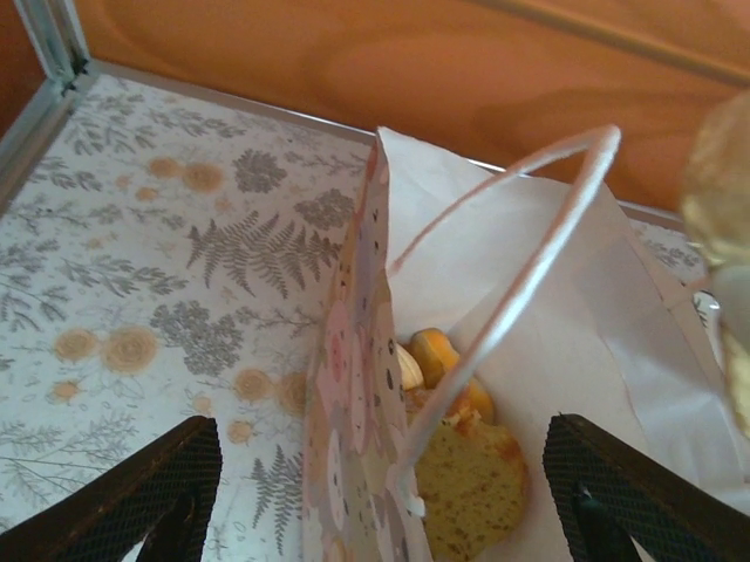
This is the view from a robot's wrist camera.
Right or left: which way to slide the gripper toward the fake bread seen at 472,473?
Going by the photo, right.
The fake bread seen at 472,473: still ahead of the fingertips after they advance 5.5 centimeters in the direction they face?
yes
